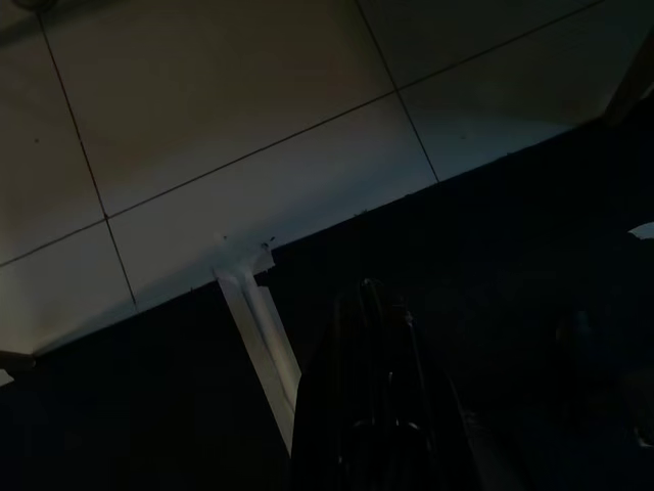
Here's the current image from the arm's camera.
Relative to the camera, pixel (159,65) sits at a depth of 30.6 in.
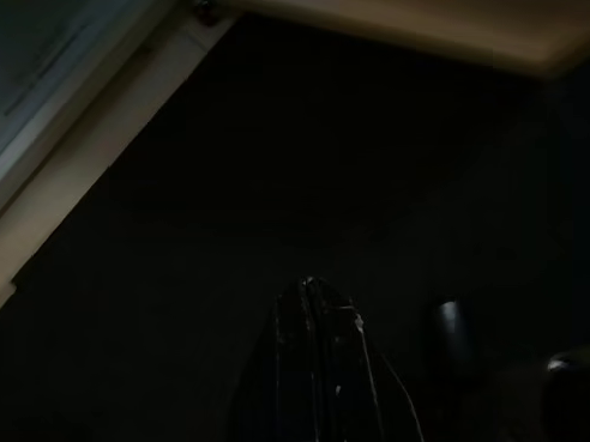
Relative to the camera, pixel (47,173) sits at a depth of 24.9 in.
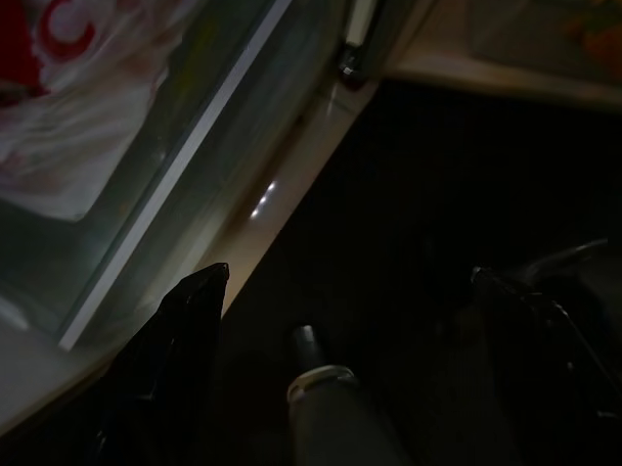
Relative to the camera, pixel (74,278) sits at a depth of 13.6 in.
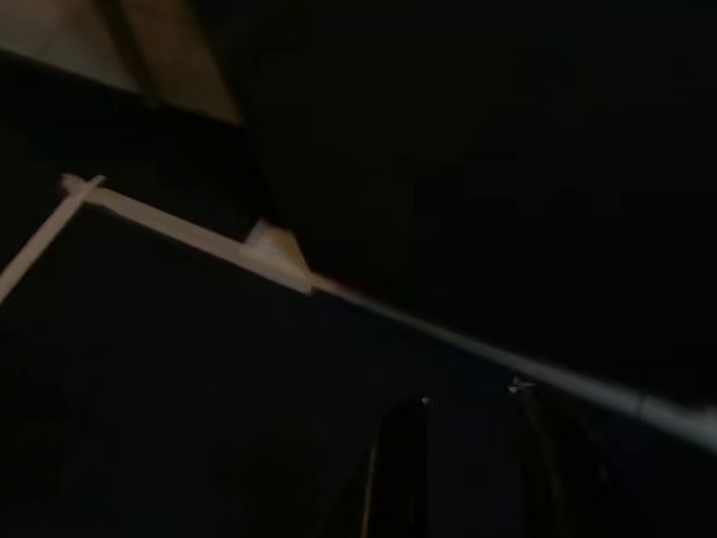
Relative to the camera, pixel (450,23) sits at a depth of 14.8 in.
